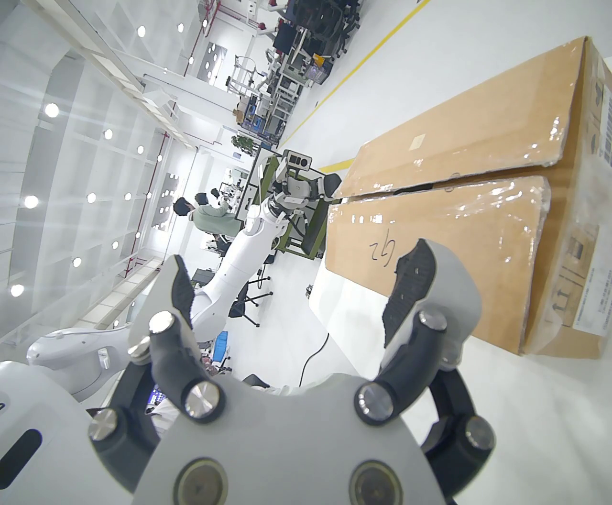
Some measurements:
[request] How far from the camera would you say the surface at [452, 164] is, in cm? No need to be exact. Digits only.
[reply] 21
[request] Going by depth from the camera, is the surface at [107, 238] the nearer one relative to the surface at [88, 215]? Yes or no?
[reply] No.
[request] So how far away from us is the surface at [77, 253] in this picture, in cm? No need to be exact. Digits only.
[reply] 431
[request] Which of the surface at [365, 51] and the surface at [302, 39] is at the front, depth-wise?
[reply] surface at [365, 51]
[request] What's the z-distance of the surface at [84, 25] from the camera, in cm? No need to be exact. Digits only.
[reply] 258
